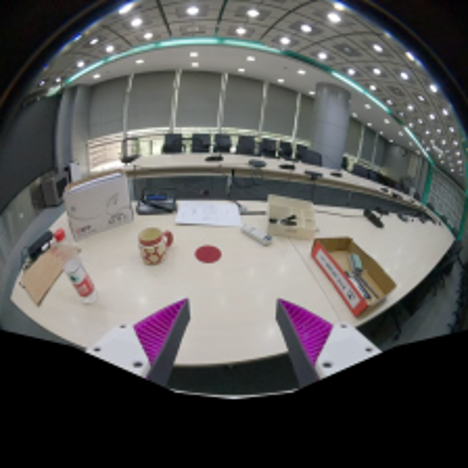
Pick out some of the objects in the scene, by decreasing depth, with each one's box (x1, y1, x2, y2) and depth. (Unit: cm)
1. black office chair: [295, 144, 309, 161], 575.7 cm
2. black office chair: [278, 140, 292, 161], 559.9 cm
3. black office chair: [259, 138, 276, 159], 525.7 cm
4. black office chair: [236, 136, 255, 155], 484.3 cm
5. black office chair: [213, 134, 232, 153], 472.0 cm
6. black office chair: [163, 134, 186, 155], 401.6 cm
7. black office chair: [121, 138, 140, 165], 399.9 cm
8. black office chair: [192, 134, 211, 153], 399.7 cm
9. black office chair: [368, 169, 380, 182], 350.6 cm
10. black office chair: [301, 150, 322, 167], 338.4 cm
11. black office chair: [351, 165, 368, 178], 336.6 cm
12. white paper sheet: [176, 201, 240, 226], 84.0 cm
13. beige storage box: [267, 194, 315, 240], 81.3 cm
14. white remote control: [242, 226, 272, 247], 69.2 cm
15. red round coaster: [194, 247, 221, 263], 61.9 cm
16. white cardboard box: [65, 171, 134, 240], 58.4 cm
17. patterned ceramic mug: [138, 228, 173, 265], 50.6 cm

